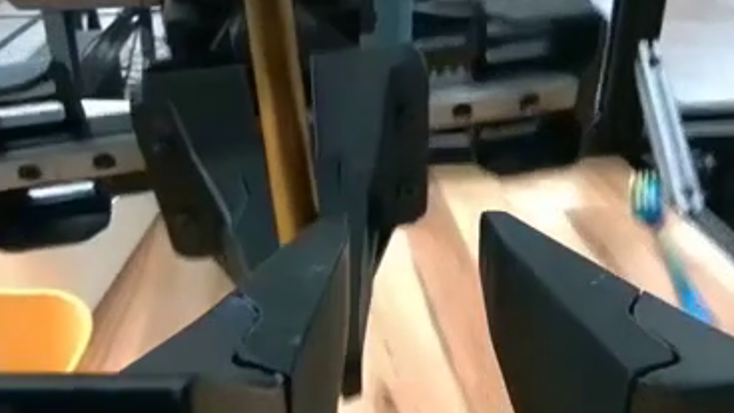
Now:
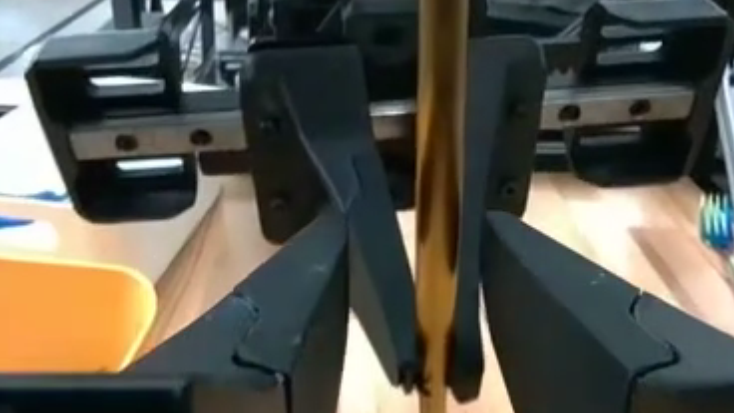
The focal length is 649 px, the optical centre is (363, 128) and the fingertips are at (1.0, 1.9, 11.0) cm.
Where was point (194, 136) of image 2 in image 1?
[97, 161]
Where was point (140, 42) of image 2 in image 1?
[32, 73]
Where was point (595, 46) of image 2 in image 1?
[483, 46]
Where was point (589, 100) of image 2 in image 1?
[480, 97]
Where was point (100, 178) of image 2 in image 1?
[10, 208]
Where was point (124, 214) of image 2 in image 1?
[37, 241]
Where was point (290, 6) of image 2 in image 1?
[183, 27]
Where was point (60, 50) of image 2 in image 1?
out of view
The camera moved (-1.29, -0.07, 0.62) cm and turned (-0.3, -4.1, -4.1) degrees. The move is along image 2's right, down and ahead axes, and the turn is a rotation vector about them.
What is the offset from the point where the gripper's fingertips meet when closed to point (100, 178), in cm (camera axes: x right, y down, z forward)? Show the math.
Same point in image 1: (10, 208)
Lens distortion: small
Without the rotation = (10, 208) rotated by (0.3, 4.1, 4.1) degrees = (64, 179)
Shift in x = 64 − 100 = -36 px
Pixels from centre = 64 − 363 = -299 px
Depth = (focal length × move right − pixels from centre × move ahead) ÷ shift = (649 × (-1.29) − (-299) × 0.62) ÷ (-36) = (-837.21 − (-185.38)) ÷ (-36) = -651.83 ÷ (-36) = 18.1 cm
Right of the camera = (x − centre x) × depth ÷ focal length = (100 − 363) × 18.1 ÷ 649 = -7.3 cm
Down from the camera = (y − centre y) × depth ÷ focal length = (178 − 128) × 18.1 ÷ 649 = 1.4 cm
From the fingertips = (right, down, depth) − fingertips = (-7.3, 1.4, 18.1) − (1.0, 1.9, 11.0) = (-8.3, -0.5, 7.1) cm
Would the fingertips close on that exact spot? no
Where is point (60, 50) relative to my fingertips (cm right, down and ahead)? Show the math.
Same point in image 1: out of view, so can't triangulate
Depth by eye ≈ 16.4 cm
Right of the camera = (x − centre x) × depth ÷ focal length = (60 − 363) × 16.4 ÷ 649 = -7.7 cm
Down from the camera = (y − centre y) × depth ÷ focal length = (50 − 128) × 16.4 ÷ 649 = -2.0 cm
From the fingertips = (right, down, depth) − fingertips = (-7.7, -2.0, 16.4) − (1.0, 1.9, 11.0) = (-8.7, -3.9, 5.4) cm
Would the fingertips close on that exact spot? no
